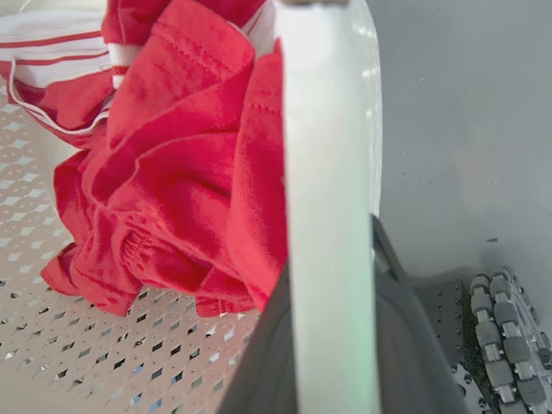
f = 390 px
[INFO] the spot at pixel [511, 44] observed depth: 34.2 centimeters
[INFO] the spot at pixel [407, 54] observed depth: 38.5 centimeters
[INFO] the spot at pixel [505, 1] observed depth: 33.3 centimeters
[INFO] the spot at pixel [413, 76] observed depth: 39.0 centimeters
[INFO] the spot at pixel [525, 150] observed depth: 36.6 centimeters
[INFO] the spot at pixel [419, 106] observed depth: 39.9 centimeters
